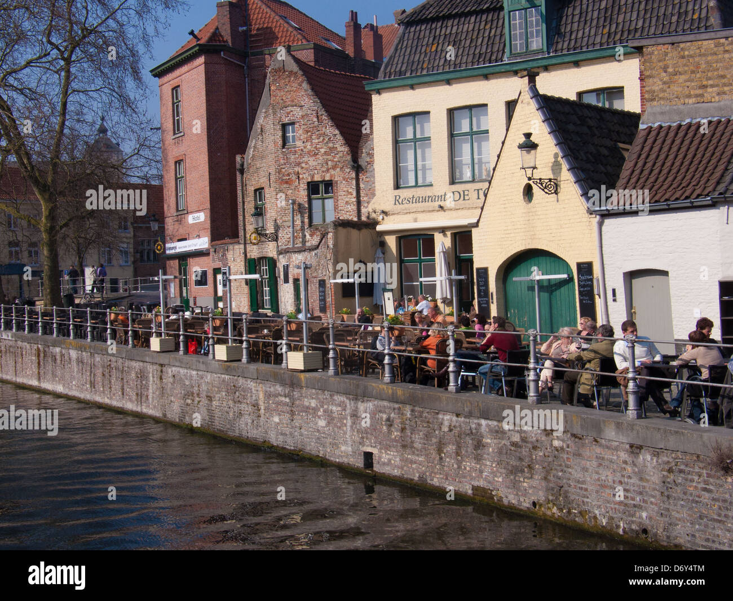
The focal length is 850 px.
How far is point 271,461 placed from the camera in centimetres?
1370

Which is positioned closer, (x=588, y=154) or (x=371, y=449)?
(x=371, y=449)

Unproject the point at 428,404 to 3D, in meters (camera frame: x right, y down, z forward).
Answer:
(0.81, 1.37, 11.14)

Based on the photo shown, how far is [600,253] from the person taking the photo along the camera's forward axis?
15.7 m

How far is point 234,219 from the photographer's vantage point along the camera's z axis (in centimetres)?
3319

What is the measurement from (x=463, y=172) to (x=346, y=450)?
448 inches

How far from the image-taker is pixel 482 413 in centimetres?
1032

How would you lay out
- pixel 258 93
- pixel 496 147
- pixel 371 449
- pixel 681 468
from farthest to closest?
1. pixel 258 93
2. pixel 496 147
3. pixel 371 449
4. pixel 681 468

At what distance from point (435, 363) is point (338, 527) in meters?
2.94

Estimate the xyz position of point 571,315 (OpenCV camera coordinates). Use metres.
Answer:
(4.19, 0.31, 17.30)

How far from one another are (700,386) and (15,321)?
23.2 m

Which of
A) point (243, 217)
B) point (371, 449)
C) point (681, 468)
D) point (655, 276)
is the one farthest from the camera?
point (243, 217)

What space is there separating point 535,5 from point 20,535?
16809 mm

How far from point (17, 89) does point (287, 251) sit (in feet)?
31.2

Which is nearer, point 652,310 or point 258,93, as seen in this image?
point 652,310

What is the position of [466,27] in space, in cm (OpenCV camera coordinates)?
(261, -715, 2220)

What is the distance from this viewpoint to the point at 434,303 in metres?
21.5

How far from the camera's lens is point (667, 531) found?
26.9 feet

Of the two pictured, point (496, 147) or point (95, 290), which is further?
point (95, 290)

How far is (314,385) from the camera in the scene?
1330 centimetres

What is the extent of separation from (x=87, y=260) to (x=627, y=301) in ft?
158

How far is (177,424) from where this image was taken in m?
17.3
